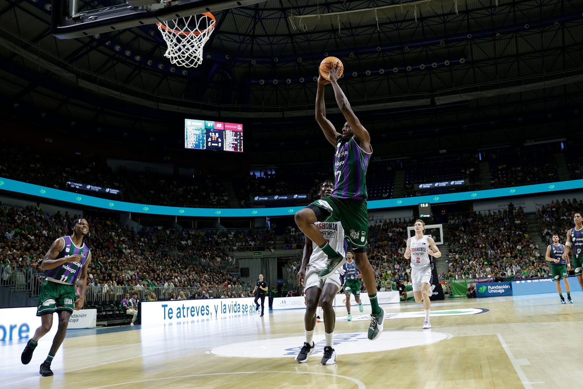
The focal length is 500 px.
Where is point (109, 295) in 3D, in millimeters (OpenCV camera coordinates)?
(-8184, 4545, 22423)

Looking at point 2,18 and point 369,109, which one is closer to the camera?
point 2,18

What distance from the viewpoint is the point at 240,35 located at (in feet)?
106

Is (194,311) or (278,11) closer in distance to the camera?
(194,311)

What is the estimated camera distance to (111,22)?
6759mm

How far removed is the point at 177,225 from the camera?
41.7 metres

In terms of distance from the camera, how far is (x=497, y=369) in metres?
4.71

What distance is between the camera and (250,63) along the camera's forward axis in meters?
35.1

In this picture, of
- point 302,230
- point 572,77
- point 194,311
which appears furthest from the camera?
point 572,77

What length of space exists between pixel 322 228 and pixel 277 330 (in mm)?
6392

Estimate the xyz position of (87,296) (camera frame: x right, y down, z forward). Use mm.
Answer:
(-8777, 4403, 21444)

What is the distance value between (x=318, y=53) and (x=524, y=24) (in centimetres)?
1304

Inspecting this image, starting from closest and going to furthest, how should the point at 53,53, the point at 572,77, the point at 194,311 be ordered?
the point at 194,311, the point at 53,53, the point at 572,77

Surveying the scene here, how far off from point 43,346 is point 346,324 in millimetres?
7286

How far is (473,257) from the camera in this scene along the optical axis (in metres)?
35.0

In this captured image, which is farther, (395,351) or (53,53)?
(53,53)

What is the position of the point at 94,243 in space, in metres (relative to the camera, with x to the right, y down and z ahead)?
(-11.62, 2.88, 29.36)

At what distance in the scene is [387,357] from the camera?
6.04 m

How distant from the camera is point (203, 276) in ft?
108

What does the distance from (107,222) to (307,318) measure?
30.7 m

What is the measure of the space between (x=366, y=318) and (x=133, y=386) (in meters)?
11.4

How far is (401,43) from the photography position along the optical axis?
32106mm

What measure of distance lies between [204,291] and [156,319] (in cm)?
741
